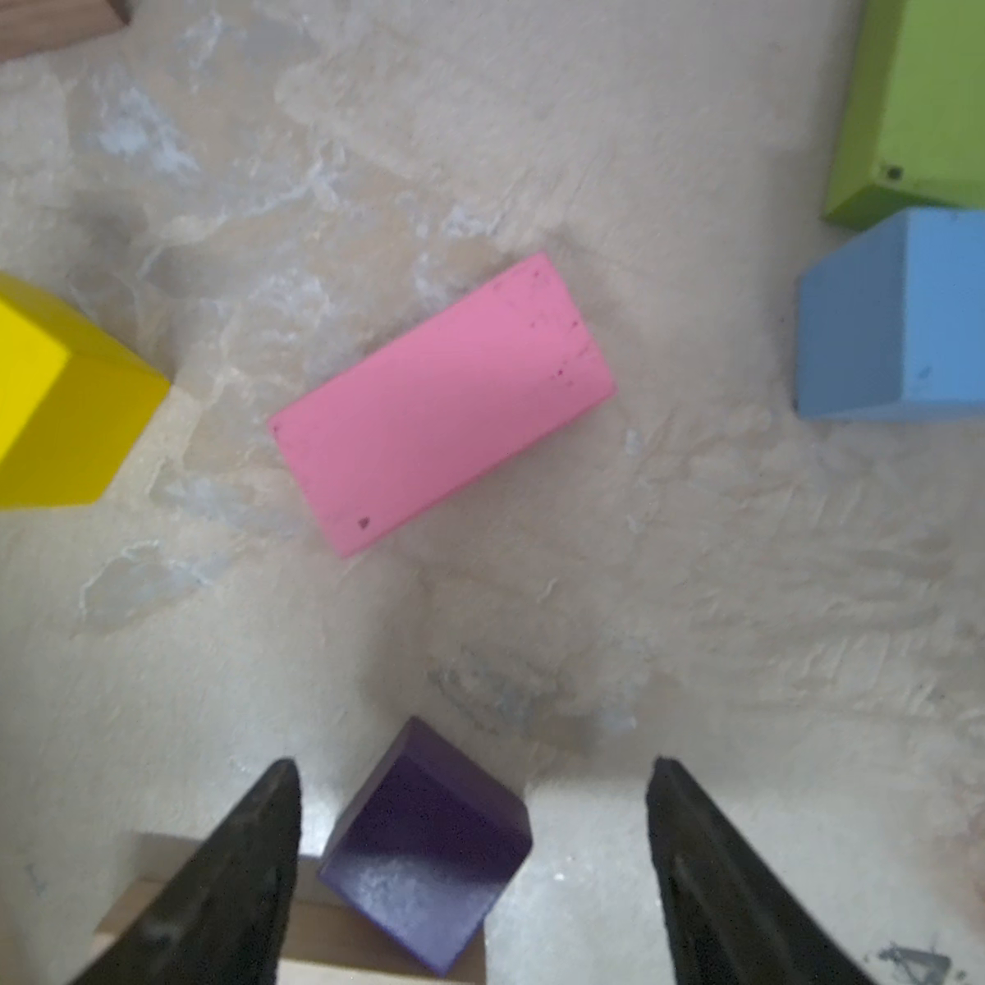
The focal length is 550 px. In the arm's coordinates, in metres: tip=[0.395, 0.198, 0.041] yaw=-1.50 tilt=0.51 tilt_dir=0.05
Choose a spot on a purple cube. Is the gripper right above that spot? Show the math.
Purple cube: at (428, 846)
Going straight down, the gripper lands at: (479, 758)
Error right in the image ≈ -0.010 m
Error up in the image ≈ -0.011 m
Image right, in the arm's axes = (cos(yaw), sin(yaw)) = (cos(-1.50), sin(-1.50)) = (0.071, -0.997)
Image up, in the arm's axes = (-sin(yaw), cos(yaw)) = (0.997, 0.071)
Move = error right × image right + error up × image up = -0.010 × (0.071, -0.997) + (-0.011) × (0.997, 0.071) = (-0.012, 0.009) m
Target = tip + move = (0.395, 0.198) + (-0.012, 0.009) = (0.383, 0.207) m
Length of the move = √((-0.012)² + 0.009²) = 0.015 m
Lined up (within 0.02 m)? 0.015 < 0.02, so yes
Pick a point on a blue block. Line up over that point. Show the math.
Blue block: at (942, 313)
Going straight down, the gripper lands at: (479, 758)
Error right in the image ≈ 0.075 m
Error up in the image ≈ 0.078 m
Image right, in the arm's axes = (cos(yaw), sin(yaw)) = (cos(-1.50), sin(-1.50)) = (0.071, -0.997)
Image up, in the arm's axes = (-sin(yaw), cos(yaw)) = (0.997, 0.071)
Move = error right × image right + error up × image up = 0.075 × (0.071, -0.997) + 0.078 × (0.997, 0.071) = (0.083, -0.069) m
Target = tip + move = (0.395, 0.198) + (0.083, -0.069) = (0.478, 0.129) m
Length of the move = √(0.083² + (-0.069)²) = 0.108 m
Lined up to begin with (within 0.02 m)? 0.108 ≥ 0.02, so no
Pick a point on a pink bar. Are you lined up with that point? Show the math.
Pink bar: at (499, 371)
Going straight down, the gripper lands at: (479, 758)
Error right in the image ≈ 0.003 m
Error up in the image ≈ 0.072 m
Image right, in the arm's axes = (cos(yaw), sin(yaw)) = (cos(-1.50), sin(-1.50)) = (0.071, -0.997)
Image up, in the arm's axes = (-sin(yaw), cos(yaw)) = (0.997, 0.071)
Move = error right × image right + error up × image up = 0.003 × (0.071, -0.997) + 0.072 × (0.997, 0.071) = (0.072, 0.002) m
Target = tip + move = (0.395, 0.198) + (0.072, 0.002) = (0.467, 0.200) m
Length of the move = √(0.072² + 0.002²) = 0.072 m
Lined up (within 0.02 m)? 0.072 ≥ 0.02, so no
